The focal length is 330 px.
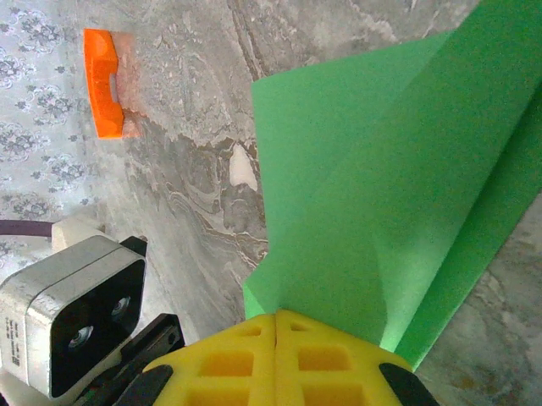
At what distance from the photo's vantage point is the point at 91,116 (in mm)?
440

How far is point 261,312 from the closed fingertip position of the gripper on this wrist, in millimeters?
7

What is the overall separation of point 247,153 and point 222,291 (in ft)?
0.266

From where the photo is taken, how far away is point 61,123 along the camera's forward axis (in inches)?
22.38

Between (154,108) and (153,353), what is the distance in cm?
14.5

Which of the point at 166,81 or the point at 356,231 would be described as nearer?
the point at 356,231

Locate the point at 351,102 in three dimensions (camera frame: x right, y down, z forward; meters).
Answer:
(0.019, -0.024, 0.078)

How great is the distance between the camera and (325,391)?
0.058m

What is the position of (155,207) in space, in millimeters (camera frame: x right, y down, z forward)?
(-89, 3, 253)

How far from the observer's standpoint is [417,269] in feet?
0.211

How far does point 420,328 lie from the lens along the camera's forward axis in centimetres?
7.3

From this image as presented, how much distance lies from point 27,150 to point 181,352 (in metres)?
0.626

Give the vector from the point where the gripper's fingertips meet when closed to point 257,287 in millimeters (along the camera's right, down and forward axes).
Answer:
(-5, -11, 2)

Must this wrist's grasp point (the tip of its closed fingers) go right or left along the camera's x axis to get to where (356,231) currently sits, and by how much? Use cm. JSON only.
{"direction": "right", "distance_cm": 1.7}

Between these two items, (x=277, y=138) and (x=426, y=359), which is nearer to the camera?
(x=426, y=359)

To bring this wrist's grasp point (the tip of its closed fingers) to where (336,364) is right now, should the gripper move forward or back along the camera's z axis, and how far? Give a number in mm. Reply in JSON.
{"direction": "back", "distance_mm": 21}

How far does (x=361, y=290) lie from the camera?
2.82 inches

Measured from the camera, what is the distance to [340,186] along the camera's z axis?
0.070 meters

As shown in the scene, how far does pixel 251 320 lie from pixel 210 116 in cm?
9.6

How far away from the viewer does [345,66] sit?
0.260 feet

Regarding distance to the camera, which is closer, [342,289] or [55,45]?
[342,289]

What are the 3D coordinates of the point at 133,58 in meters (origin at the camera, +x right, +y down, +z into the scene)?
(-0.097, -0.102, 0.230)

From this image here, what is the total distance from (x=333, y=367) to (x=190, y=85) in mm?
138

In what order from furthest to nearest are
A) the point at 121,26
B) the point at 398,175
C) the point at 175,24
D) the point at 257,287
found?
1. the point at 121,26
2. the point at 175,24
3. the point at 257,287
4. the point at 398,175

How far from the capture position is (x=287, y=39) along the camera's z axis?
0.097 meters

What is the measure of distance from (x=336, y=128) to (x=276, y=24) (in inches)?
1.65

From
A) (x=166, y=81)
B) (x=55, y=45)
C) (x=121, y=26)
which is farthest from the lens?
(x=55, y=45)
